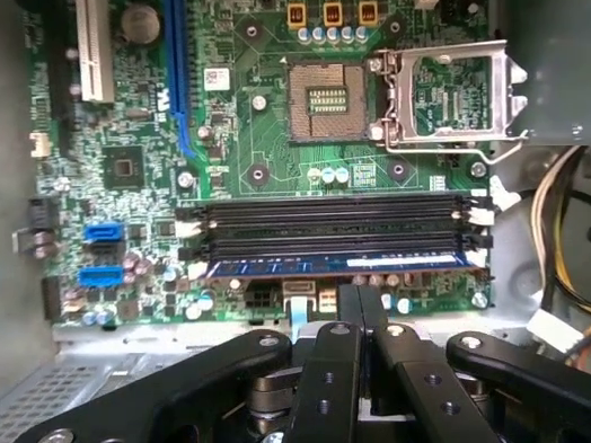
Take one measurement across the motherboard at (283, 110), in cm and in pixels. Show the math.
Actual size ≈ 24.9 cm
Endpoints: (31, 115), (516, 107)
Apparent size = √((516 - 31)² + (115 - 107)²) = 485 px
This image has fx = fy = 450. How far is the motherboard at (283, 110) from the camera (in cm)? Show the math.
Depth = focal length × actual size / apparent size = 450 × 24.9 / 485 = 23.1 cm
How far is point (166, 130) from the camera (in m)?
0.237
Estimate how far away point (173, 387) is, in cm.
9.1
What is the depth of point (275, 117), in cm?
23.7
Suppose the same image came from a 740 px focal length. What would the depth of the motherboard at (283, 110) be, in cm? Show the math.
Depth = focal length × actual size / apparent size = 740 × 24.9 / 485 = 38.0 cm
